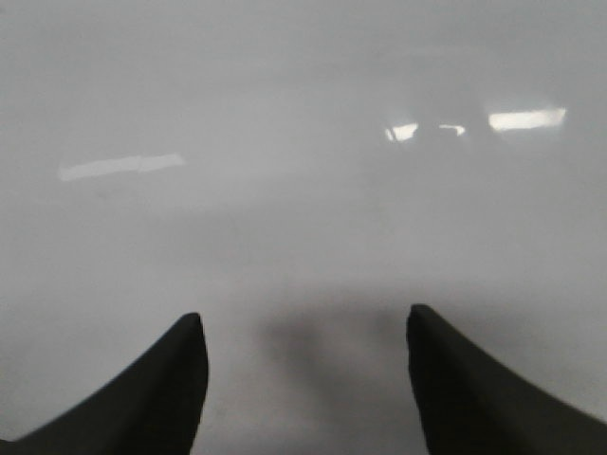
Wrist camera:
[INFO] closer to viewer the spot at [509, 300] vs the spot at [64, 379]: The spot at [509, 300].
[INFO] measured depth of the spot at [582, 187]: 141 millimeters.
[INFO] spatial distance the spot at [157, 245] to the spot at [582, 187]: 155 millimeters.
[INFO] the spot at [320, 436] vs the spot at [285, 142] nearer camera: The spot at [285, 142].
[INFO] depth of the spot at [456, 277]: 161 millimeters.
[INFO] viewer distance to the spot at [157, 245]: 192 millimeters.
[INFO] true distance the spot at [320, 436] to the spot at [456, 277]: 96 millimeters.
